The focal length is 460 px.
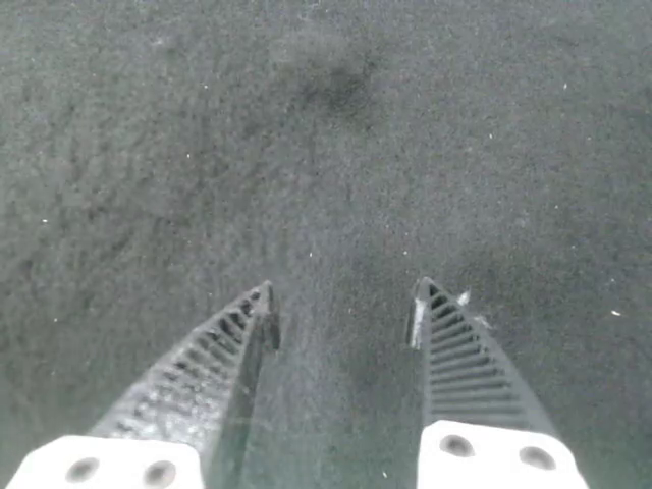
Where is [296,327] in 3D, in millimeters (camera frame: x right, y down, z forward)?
(-8, 30, 153)

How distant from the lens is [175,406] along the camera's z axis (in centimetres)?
8.6

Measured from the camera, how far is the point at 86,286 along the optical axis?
0.535ft

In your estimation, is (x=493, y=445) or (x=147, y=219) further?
(x=147, y=219)

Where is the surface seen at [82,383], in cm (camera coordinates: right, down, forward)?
(-8.0, 4.9, 15.6)

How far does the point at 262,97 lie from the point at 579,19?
119 mm

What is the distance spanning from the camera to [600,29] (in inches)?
6.60

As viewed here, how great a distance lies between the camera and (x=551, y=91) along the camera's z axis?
0.538ft

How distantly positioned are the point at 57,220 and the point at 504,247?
0.158 meters

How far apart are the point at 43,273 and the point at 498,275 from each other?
15.7 centimetres

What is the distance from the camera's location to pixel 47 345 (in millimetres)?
160

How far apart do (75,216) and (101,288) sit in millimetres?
29

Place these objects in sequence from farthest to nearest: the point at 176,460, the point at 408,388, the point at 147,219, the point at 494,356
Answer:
1. the point at 147,219
2. the point at 408,388
3. the point at 494,356
4. the point at 176,460

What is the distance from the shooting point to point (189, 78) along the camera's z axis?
178 millimetres

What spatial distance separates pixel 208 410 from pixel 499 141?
130mm

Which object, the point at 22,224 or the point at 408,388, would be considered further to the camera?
the point at 22,224

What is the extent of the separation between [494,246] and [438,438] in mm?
91

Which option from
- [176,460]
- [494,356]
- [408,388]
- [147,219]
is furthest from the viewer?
[147,219]

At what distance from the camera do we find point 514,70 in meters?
0.167

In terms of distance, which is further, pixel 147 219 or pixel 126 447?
pixel 147 219

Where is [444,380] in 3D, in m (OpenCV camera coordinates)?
(0.026, 0.029, 0.095)

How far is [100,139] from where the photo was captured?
176 millimetres

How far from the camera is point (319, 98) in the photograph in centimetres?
17.1
